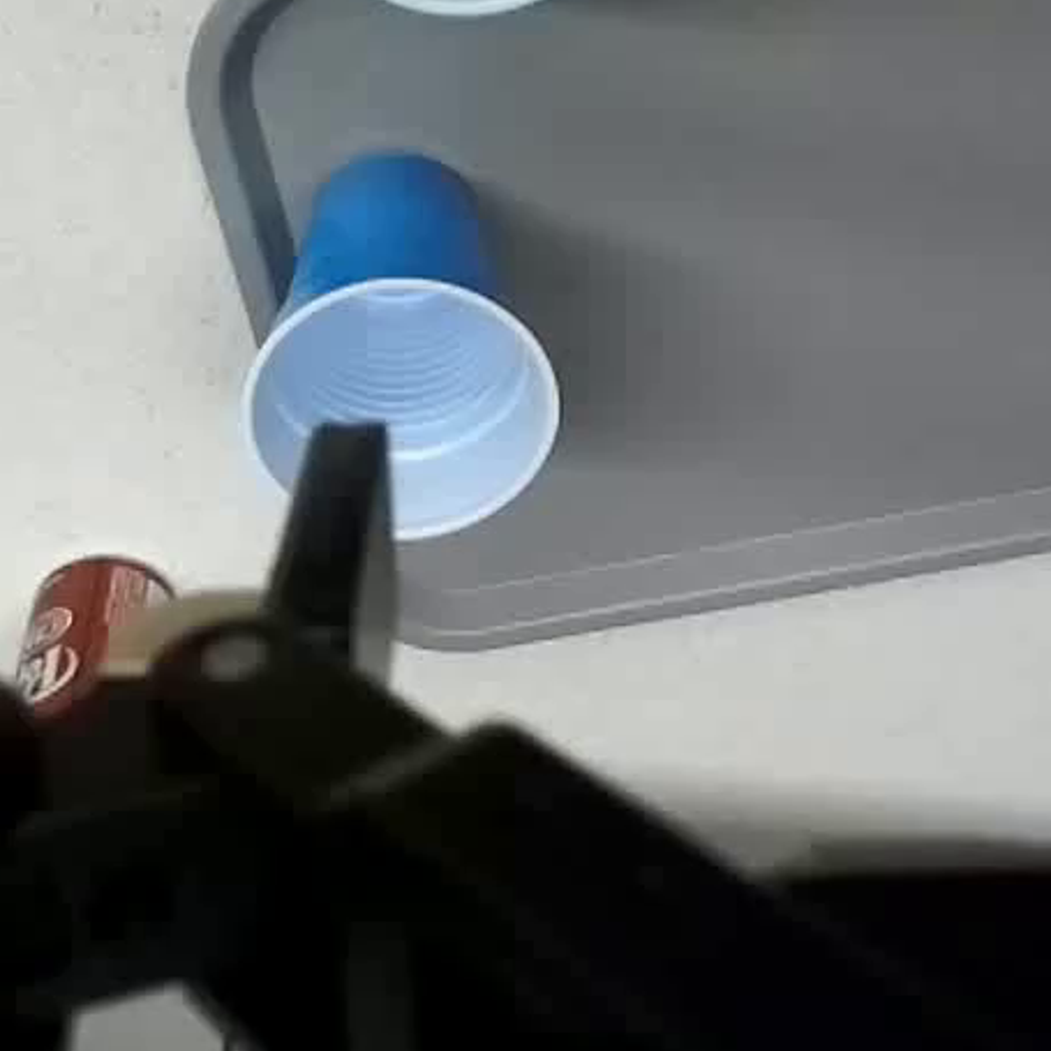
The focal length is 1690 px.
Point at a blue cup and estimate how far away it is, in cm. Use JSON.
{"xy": [396, 349], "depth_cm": 55.4}
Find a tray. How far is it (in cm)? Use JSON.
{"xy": [932, 158], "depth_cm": 59.4}
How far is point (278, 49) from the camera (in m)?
0.556
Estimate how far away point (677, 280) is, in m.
0.613
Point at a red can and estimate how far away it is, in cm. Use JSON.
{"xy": [100, 585], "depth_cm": 64.8}
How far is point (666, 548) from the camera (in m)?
0.677
